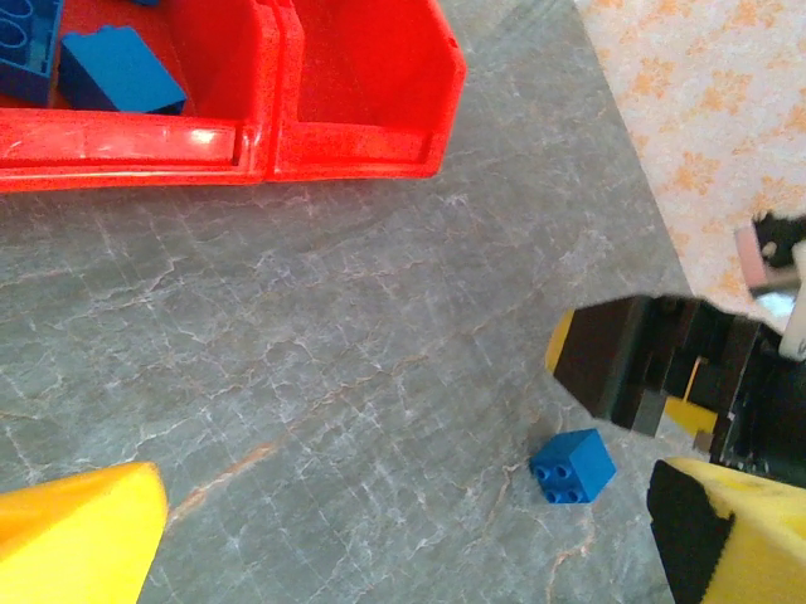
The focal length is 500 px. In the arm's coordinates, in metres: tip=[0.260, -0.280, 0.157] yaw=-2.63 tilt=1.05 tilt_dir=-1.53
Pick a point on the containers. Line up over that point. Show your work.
Containers: pixel (251, 157)
Going straight down, the gripper lands at: (185, 511)
Offset right in the picture: about -0.008 m, after correcting for the viewing angle (in raw pixels, the point is right of the landing spot)
Offset up in the picture: about 0.148 m
Picture right, in the arm's axes = (cos(yaw), sin(yaw)) = (cos(-2.63), sin(-2.63)) = (-0.872, -0.490)
Picture up, in the arm's axes = (-sin(yaw), cos(yaw)) = (0.490, -0.872)
Move = offset right * picture right + offset up * picture up = -0.008 * (-0.872, -0.490) + 0.148 * (0.490, -0.872) = (0.079, -0.125) m
Goal = tip + move = (0.260, -0.280) + (0.079, -0.125) = (0.339, -0.405) m
Length of the move = sqrt(0.079^2 + (-0.125)^2) = 0.148 m
Lined up already (within 0.02 m)? 0.148 >= 0.02, so no
